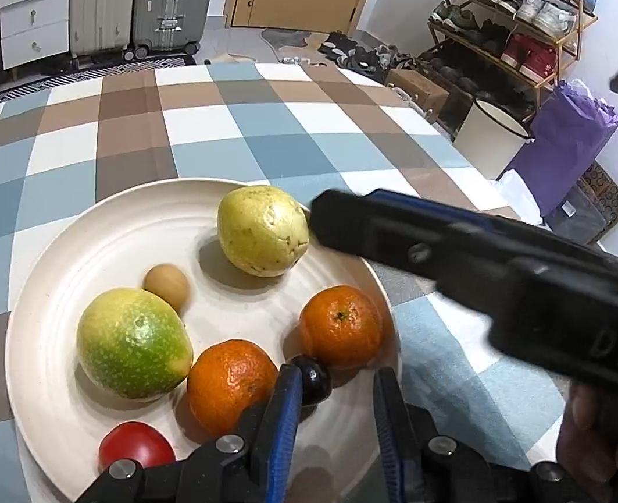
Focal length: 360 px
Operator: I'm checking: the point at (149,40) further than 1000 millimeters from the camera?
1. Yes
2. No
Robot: 1
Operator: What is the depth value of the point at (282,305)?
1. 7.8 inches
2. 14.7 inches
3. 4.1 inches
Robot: 1
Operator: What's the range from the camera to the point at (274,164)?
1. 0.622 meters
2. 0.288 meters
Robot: 2
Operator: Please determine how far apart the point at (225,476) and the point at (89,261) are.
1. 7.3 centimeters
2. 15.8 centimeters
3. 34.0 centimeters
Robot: 2
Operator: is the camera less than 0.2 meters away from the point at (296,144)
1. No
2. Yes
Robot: 1
